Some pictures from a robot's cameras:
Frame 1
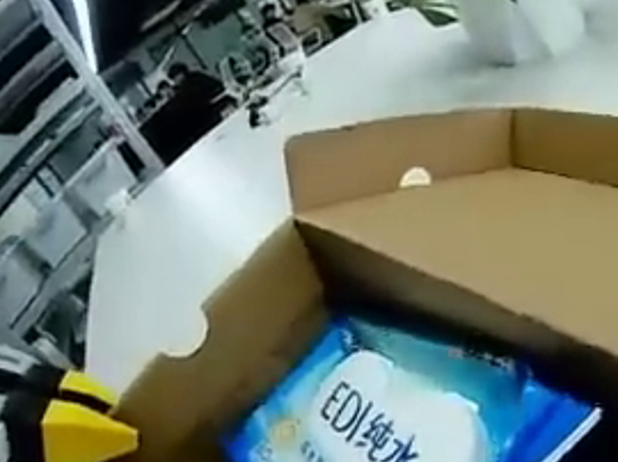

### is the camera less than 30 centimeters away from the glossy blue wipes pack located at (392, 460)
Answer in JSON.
{"result": true}

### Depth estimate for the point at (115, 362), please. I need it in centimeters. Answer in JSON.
{"result_cm": 52.4}

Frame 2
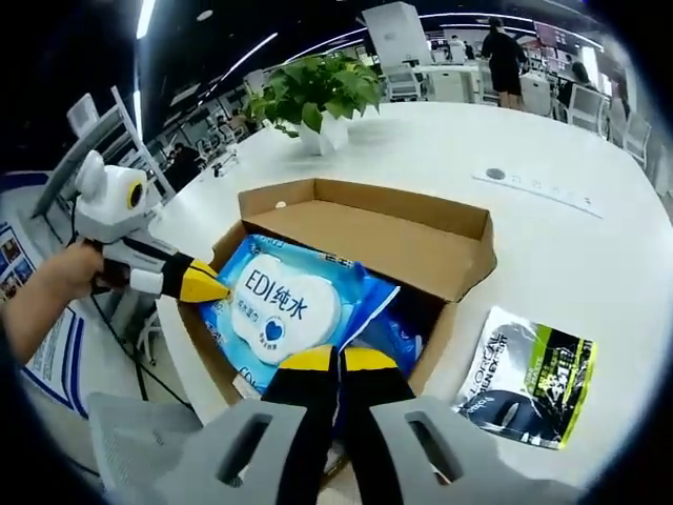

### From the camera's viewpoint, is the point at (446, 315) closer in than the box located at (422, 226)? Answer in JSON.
{"result": true}

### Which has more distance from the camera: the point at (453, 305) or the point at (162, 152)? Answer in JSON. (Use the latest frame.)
{"result": "point at (162, 152)"}

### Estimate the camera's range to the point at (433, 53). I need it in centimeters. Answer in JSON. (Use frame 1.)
{"result_cm": 73.2}

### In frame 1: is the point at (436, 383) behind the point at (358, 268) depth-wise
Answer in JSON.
{"result": false}

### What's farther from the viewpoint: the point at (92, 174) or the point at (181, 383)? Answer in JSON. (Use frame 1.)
{"result": "point at (92, 174)"}

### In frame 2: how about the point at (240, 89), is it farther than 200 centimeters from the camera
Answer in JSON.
{"result": true}

